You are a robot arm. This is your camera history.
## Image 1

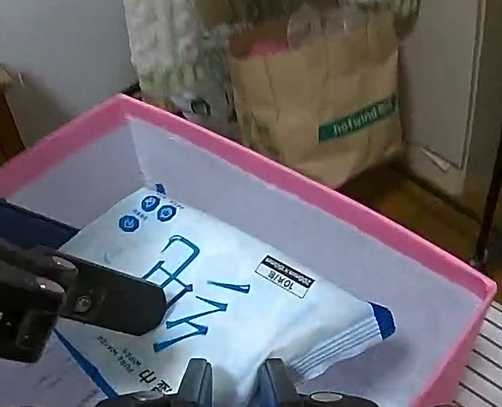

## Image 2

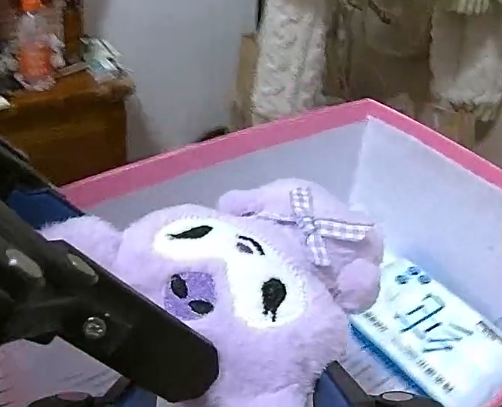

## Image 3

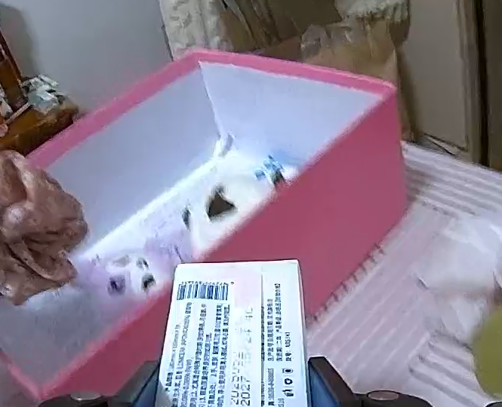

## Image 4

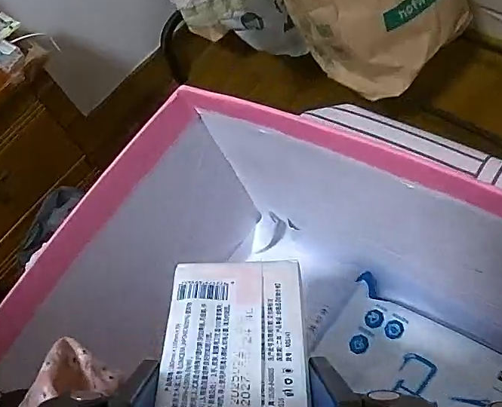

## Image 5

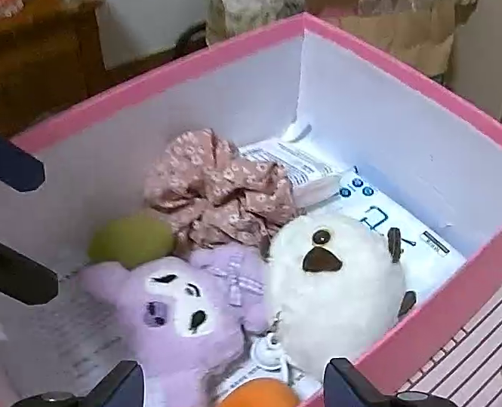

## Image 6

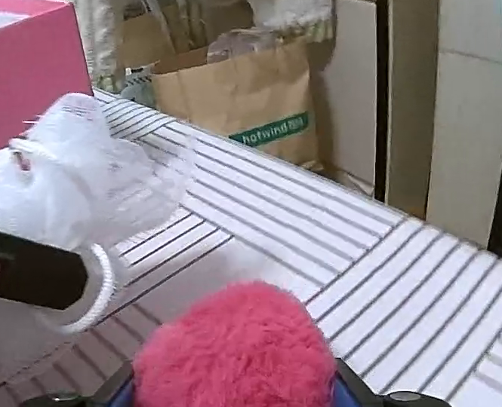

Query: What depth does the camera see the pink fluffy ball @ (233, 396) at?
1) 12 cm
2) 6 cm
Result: 1)
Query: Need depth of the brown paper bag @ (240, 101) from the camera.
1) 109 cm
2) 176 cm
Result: 1)
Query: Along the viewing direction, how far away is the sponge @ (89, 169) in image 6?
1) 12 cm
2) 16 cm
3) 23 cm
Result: 2)
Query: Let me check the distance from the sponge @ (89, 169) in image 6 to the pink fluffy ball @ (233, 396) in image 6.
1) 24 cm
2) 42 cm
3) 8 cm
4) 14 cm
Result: 3)
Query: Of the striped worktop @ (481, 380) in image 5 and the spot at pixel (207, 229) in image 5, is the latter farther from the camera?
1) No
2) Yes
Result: 2)
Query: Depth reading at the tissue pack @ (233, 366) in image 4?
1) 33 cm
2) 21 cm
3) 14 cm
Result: 3)
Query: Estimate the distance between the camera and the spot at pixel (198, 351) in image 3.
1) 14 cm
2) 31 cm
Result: 1)
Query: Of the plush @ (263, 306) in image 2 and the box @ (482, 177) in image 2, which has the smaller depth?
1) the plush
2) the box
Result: 1)
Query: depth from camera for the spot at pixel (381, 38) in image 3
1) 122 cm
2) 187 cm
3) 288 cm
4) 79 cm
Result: 1)
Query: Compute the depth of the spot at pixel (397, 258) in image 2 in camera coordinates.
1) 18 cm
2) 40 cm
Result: 2)
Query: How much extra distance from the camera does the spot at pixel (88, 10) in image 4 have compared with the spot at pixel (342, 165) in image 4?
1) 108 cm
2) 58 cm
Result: 1)
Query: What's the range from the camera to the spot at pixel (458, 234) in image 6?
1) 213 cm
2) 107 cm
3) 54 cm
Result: 2)
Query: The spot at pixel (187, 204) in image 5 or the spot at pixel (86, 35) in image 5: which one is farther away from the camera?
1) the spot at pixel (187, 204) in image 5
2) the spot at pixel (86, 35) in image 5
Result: 2)
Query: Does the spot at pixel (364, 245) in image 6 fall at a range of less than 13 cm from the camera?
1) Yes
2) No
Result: 2)
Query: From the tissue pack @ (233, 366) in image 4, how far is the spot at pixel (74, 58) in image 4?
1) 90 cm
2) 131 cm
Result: 2)
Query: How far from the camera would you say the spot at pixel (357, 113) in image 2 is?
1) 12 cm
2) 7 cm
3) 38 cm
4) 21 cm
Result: 3)
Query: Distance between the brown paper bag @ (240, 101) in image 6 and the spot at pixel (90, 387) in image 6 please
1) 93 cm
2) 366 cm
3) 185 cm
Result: 1)
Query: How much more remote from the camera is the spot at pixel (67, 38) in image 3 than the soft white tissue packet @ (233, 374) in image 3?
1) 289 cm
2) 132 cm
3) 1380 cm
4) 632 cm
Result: 2)
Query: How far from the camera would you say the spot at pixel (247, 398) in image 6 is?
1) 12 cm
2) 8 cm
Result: 1)
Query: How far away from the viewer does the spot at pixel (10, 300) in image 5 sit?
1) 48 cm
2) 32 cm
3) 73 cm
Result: 2)
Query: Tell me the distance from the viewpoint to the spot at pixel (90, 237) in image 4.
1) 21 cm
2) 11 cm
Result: 1)
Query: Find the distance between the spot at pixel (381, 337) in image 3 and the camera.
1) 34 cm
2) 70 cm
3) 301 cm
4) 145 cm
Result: 1)
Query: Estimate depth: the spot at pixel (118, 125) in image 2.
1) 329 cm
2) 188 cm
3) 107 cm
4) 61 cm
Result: 3)
